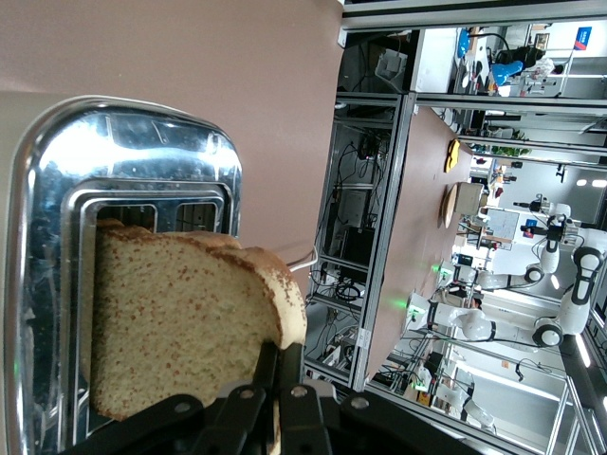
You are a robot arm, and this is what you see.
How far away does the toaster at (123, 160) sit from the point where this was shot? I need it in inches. 7.3
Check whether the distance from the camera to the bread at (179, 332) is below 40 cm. Yes.
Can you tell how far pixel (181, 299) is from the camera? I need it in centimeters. 17.8
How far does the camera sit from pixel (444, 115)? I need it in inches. 69.3
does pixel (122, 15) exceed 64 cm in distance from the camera No.
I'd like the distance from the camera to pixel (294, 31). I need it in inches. 22.8
